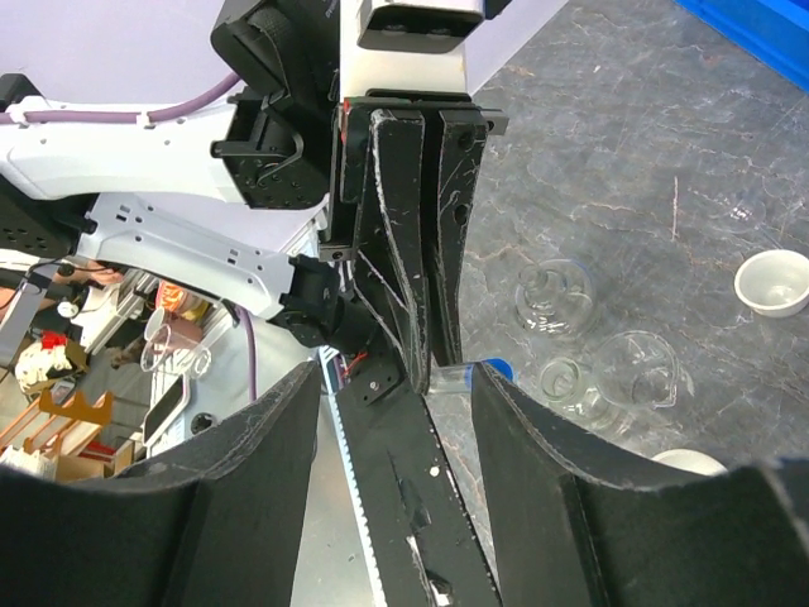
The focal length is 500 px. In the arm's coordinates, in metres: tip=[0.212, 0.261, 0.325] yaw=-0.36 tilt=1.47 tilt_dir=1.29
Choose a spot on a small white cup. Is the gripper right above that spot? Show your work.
Small white cup: at (771, 283)
Where the gripper would land: (668, 517)
Gap right in the image ~ 0.117 m
Gap up in the image ~ 0.138 m
Image right, in the arm's axes = (cos(yaw), sin(yaw)) = (cos(-0.36), sin(-0.36)) = (0.936, -0.352)
Image up, in the arm's axes = (-sin(yaw), cos(yaw)) = (0.352, 0.936)
Move = gap right * image right + gap up * image up = 0.117 * (0.936, -0.352) + 0.138 * (0.352, 0.936) = (0.158, 0.088) m
New position = tip + move = (0.212, 0.261) + (0.158, 0.088) = (0.370, 0.349) m
Length of the move = sqrt(0.158**2 + 0.088**2) = 0.181 m
Lined up (within 0.02 m)? 0.181 >= 0.02, so no
